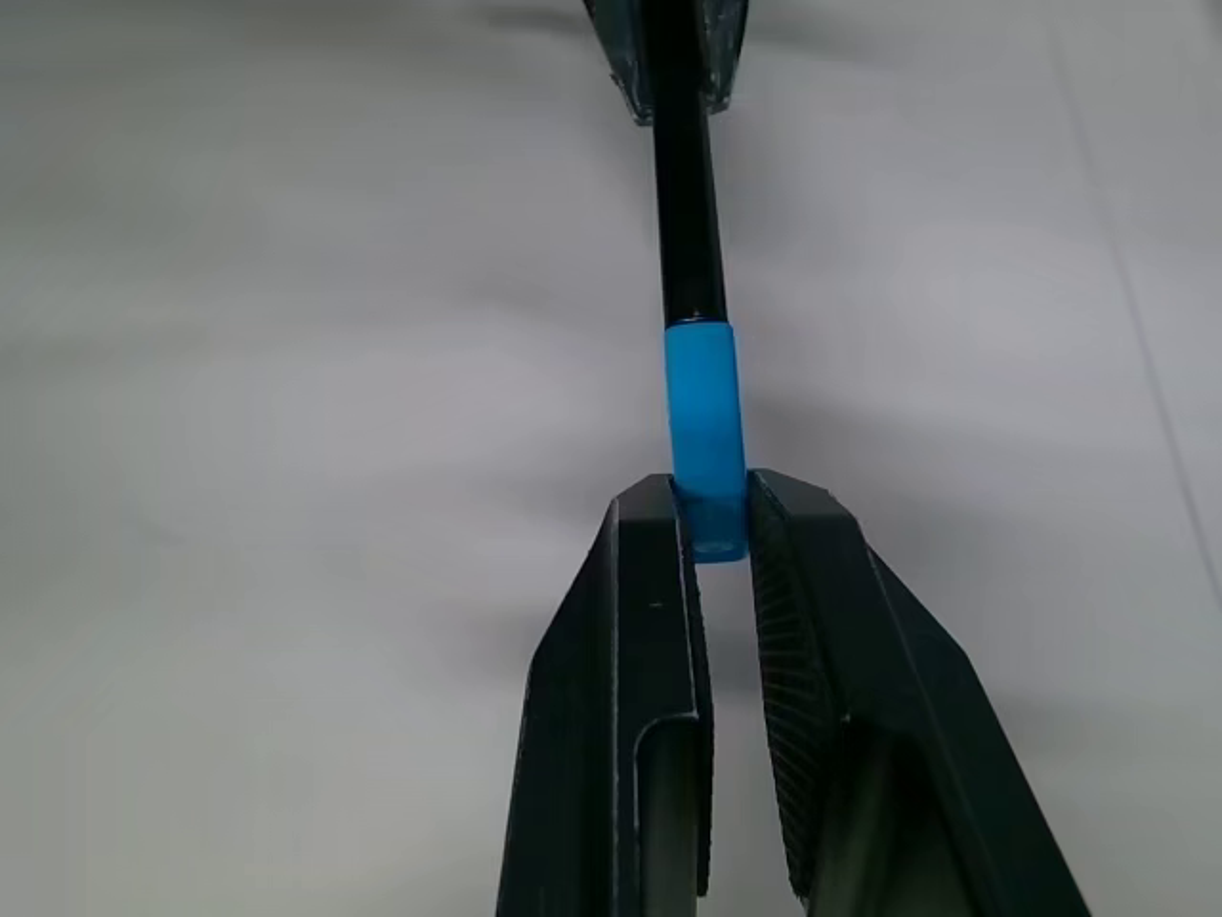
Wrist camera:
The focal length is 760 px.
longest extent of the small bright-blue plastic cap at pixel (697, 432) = 0.03 m
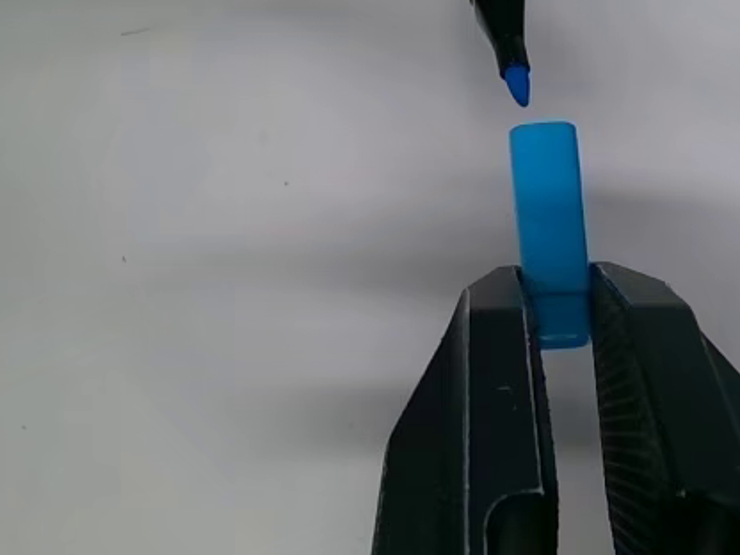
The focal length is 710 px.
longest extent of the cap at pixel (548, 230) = 0.03 m
